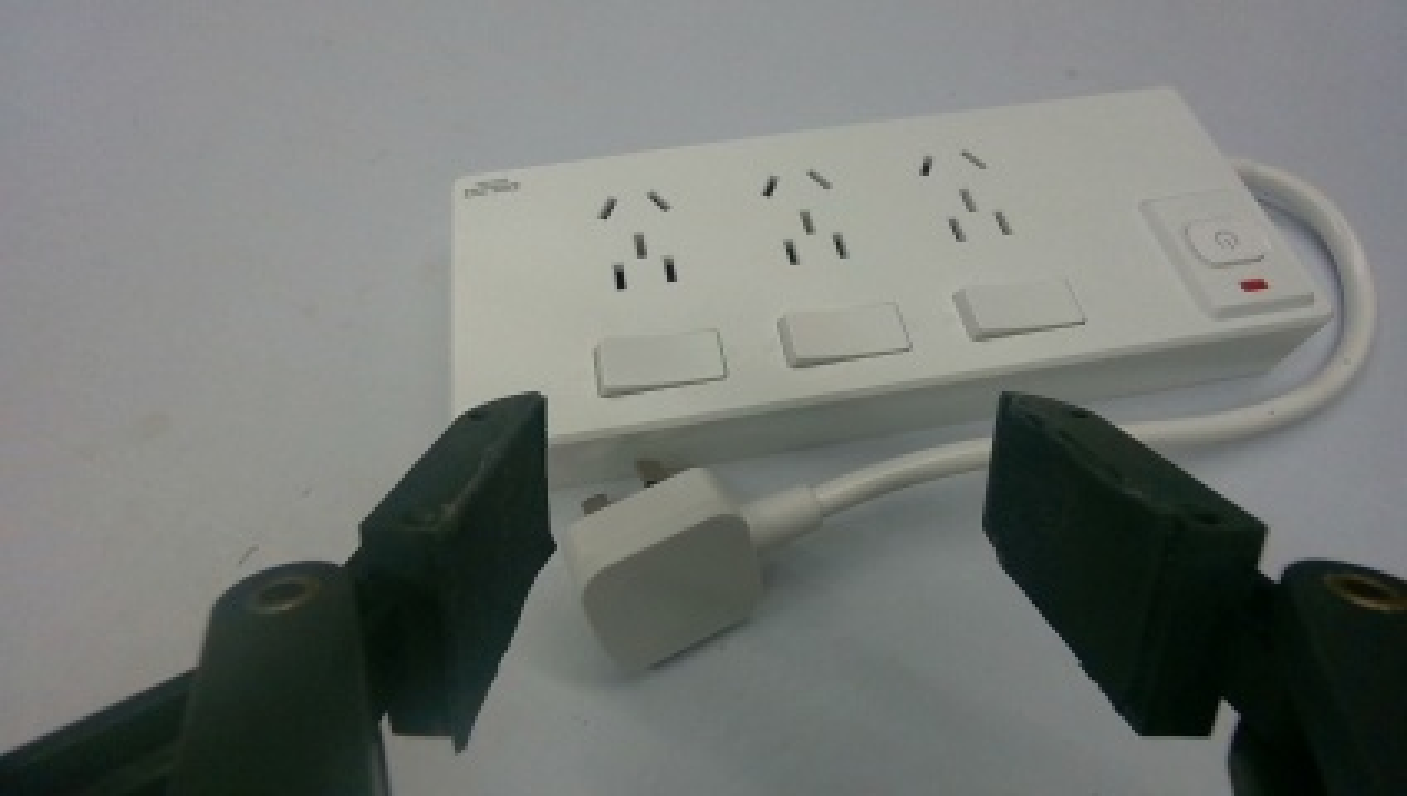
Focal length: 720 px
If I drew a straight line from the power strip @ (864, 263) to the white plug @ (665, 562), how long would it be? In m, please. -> 0.09 metres.
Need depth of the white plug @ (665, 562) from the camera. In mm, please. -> 138 millimetres.
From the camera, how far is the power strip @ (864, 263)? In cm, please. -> 18 centimetres.
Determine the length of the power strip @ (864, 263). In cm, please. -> 21 centimetres.
